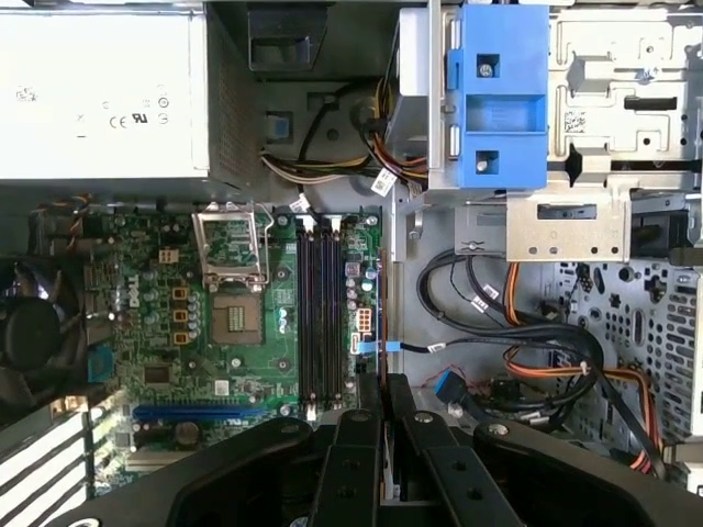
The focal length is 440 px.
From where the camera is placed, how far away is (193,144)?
20.6 cm

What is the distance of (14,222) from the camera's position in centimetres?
26.7

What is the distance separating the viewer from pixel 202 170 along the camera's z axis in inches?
8.14

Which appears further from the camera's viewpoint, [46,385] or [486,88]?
[46,385]

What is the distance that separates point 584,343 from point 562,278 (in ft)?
0.249

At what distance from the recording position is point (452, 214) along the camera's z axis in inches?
14.27

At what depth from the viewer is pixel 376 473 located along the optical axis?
0.087m

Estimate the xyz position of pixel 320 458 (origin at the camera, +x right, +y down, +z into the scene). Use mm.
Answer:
(-8, 47, 107)

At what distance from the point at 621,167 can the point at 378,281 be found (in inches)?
7.38

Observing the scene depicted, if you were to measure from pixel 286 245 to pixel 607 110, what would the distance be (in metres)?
0.235

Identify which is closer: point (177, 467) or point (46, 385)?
point (177, 467)

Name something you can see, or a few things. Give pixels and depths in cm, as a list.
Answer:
- power supply [100,98]: 20.4 cm

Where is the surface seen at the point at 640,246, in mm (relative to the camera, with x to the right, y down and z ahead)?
(161, -12, 241)

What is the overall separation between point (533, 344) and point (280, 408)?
0.206 m

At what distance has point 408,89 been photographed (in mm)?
204

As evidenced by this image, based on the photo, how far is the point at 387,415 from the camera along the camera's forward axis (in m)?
0.143

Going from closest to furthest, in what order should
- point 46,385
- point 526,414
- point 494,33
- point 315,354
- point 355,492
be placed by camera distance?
point 355,492 < point 494,33 < point 46,385 < point 526,414 < point 315,354

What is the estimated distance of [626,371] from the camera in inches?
10.49
